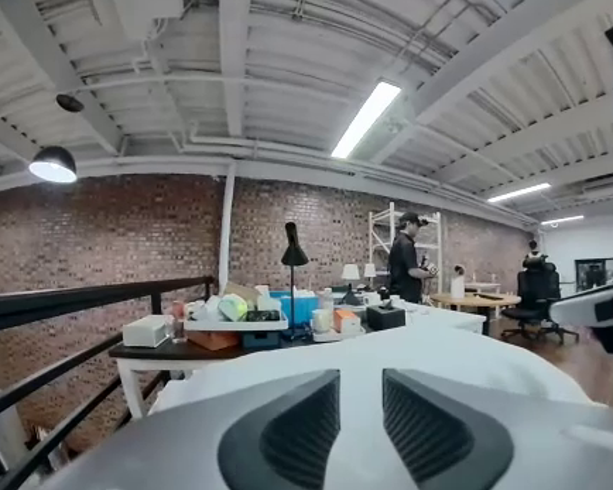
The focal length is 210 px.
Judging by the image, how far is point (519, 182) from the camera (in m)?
3.040

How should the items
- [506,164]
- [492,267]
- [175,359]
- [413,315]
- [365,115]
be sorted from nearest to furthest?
[175,359]
[413,315]
[365,115]
[506,164]
[492,267]

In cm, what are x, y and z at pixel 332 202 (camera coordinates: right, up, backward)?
(39.2, 66.2, -329.5)

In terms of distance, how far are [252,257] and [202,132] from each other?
190.7 cm

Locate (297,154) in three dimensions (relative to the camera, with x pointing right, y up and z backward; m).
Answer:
(-0.149, 1.217, -2.844)

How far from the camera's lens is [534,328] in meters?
1.971

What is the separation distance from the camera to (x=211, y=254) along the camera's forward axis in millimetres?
2848

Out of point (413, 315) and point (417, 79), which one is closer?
point (413, 315)

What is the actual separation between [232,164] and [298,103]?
118.6cm

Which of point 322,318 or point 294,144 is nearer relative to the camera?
point 322,318

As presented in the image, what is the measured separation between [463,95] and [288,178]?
2.425 meters

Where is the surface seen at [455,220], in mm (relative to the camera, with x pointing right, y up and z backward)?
(3077, 574, -3793)

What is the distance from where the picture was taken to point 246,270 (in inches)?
114.02

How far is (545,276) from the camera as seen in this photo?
1.869 m

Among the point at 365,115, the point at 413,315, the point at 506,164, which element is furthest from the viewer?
the point at 506,164

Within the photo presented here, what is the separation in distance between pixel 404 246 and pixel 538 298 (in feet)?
8.007

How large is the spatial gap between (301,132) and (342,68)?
117.8 cm

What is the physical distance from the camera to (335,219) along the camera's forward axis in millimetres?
3259

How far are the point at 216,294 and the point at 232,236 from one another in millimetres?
790

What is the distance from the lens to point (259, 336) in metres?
0.772

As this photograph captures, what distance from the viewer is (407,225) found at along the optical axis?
1.927 metres

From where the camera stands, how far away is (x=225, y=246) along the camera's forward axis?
9.031 ft

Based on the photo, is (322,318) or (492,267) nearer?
(322,318)
